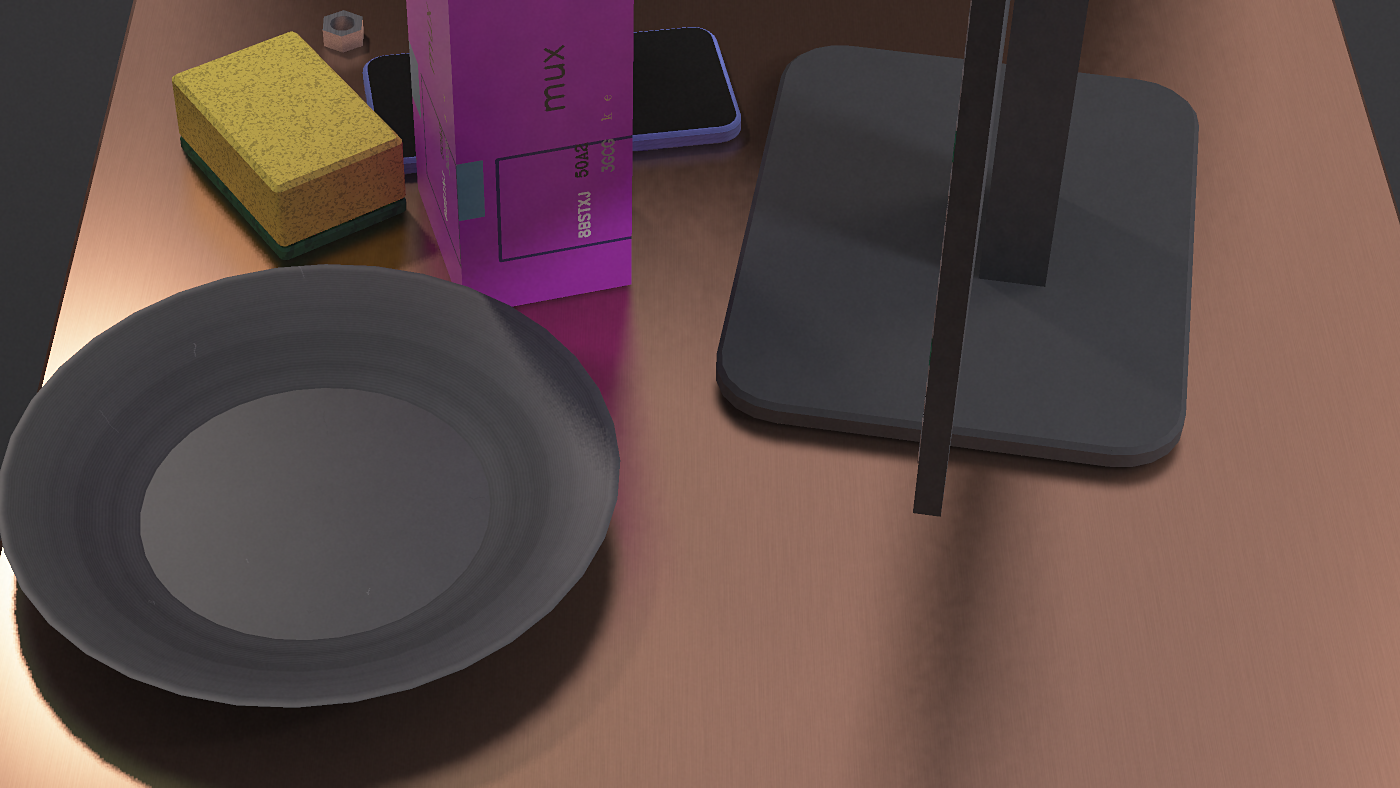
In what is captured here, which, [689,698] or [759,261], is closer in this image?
[689,698]

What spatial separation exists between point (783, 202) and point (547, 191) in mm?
110

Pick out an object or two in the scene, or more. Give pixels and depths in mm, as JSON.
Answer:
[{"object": "monitor", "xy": [1040, 285], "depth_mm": 1000}, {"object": "plate", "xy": [308, 485], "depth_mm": 925}]

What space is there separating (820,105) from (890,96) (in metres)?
0.029

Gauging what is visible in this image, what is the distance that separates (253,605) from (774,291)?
23.4cm

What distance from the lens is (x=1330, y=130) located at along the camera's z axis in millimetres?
1089

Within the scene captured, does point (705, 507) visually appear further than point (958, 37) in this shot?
No

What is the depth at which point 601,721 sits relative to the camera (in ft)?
2.816

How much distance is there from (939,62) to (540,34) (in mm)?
238

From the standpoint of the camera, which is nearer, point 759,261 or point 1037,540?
point 1037,540

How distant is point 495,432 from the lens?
94.1cm

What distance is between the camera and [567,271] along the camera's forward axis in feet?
3.265

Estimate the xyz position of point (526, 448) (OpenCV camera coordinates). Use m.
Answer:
(-0.060, 0.019, 0.932)

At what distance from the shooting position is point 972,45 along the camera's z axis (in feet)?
2.121

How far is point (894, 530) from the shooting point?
3.025 feet

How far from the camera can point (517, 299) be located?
0.997 m

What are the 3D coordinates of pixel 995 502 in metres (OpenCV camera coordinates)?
(0.103, 0.038, 0.933)

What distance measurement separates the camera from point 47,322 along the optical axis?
188.7 centimetres
